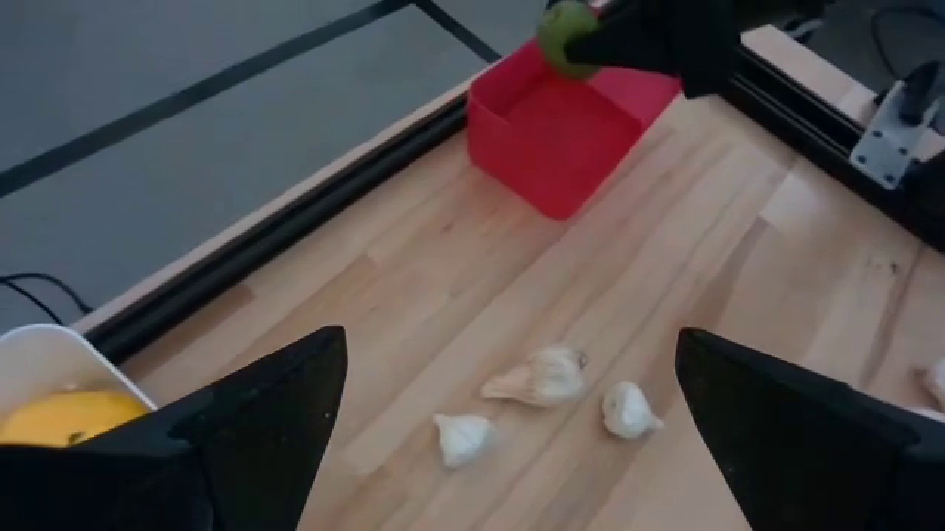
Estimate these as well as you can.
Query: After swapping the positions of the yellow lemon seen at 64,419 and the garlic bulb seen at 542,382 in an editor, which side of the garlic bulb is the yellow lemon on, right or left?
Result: right
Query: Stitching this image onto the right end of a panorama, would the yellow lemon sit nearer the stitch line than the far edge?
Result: yes
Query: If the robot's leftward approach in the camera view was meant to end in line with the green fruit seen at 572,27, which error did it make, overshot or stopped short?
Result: overshot
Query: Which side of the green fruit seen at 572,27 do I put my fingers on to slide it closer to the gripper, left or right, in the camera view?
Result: right
